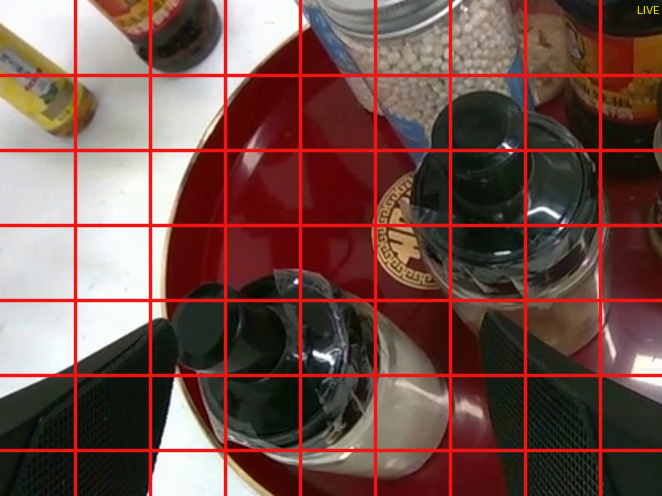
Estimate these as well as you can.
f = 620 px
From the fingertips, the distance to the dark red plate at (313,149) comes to 0.233 metres.
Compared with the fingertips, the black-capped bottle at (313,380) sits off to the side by 0.005 metres to the left.
